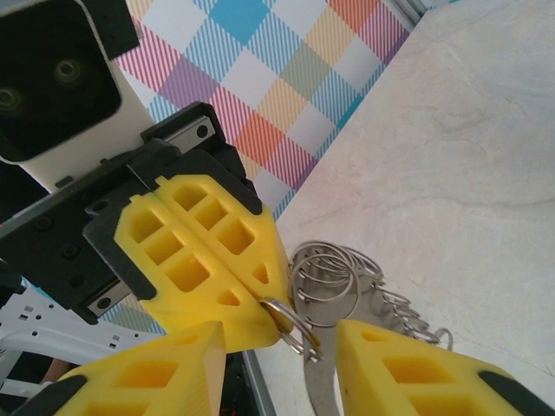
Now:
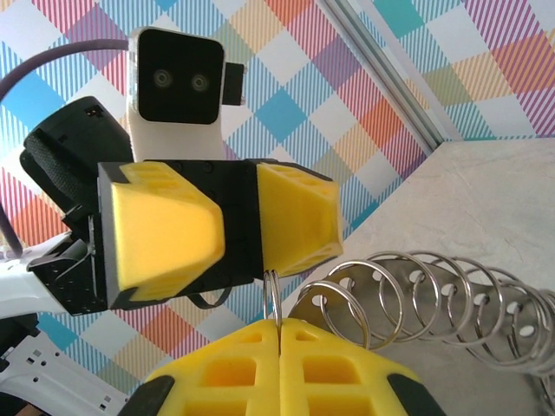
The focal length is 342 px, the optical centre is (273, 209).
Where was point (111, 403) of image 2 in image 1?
[121, 341]
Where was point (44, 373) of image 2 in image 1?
[42, 326]
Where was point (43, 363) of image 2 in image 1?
[38, 317]
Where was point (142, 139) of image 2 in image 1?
moved
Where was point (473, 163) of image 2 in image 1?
[462, 25]
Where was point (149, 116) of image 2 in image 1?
moved
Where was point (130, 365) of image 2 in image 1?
hidden
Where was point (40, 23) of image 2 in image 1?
out of view
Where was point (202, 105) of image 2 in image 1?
moved
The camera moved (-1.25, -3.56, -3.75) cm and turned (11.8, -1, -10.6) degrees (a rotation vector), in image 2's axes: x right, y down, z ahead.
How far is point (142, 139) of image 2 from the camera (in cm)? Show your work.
Match in image 1: it moved, so can't triangulate
Depth by eye ≈ 16.7 cm
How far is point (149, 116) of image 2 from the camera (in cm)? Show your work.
Match in image 1: it moved, so can't triangulate
Depth by eye ≈ 16.5 cm
